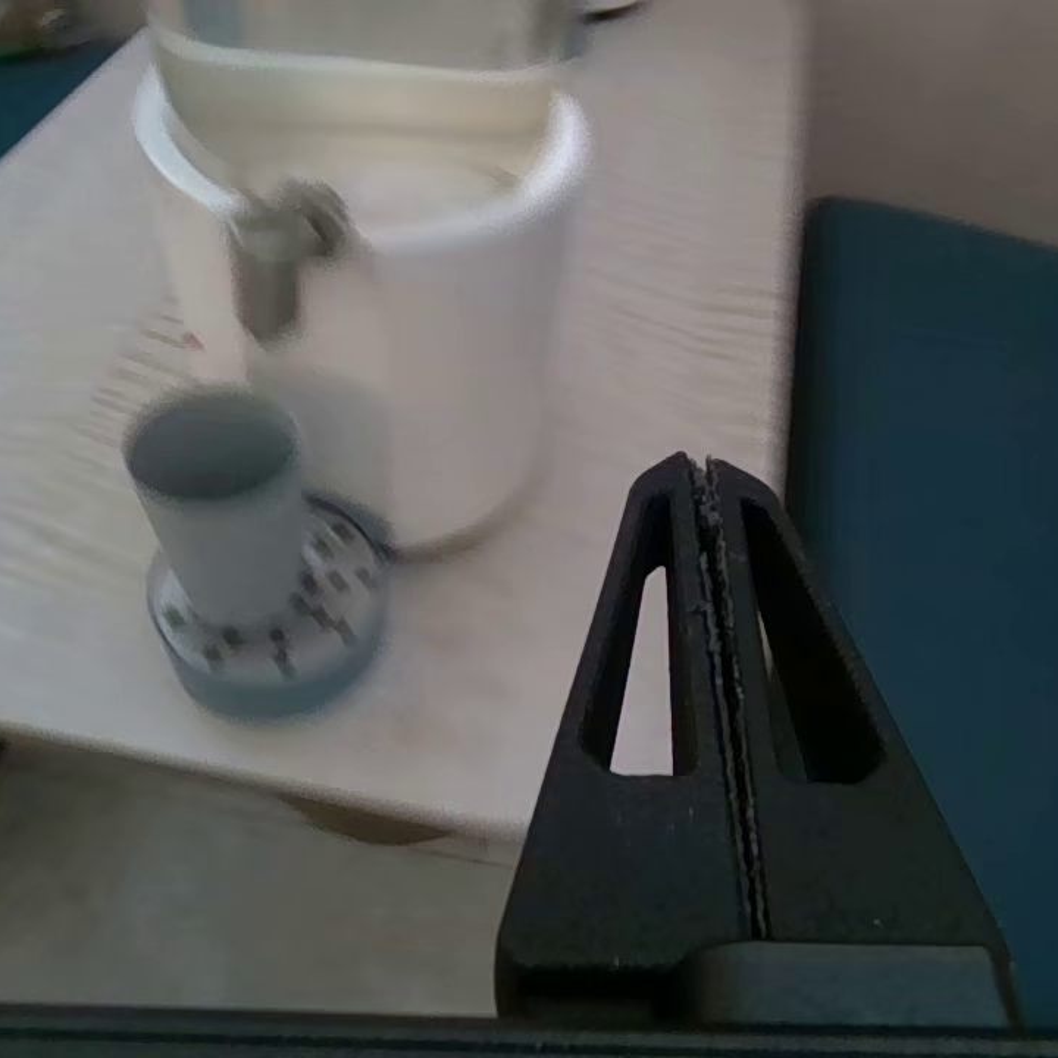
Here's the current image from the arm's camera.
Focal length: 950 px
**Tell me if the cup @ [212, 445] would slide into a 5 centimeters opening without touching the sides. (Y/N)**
N

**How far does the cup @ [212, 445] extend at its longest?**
12 centimeters

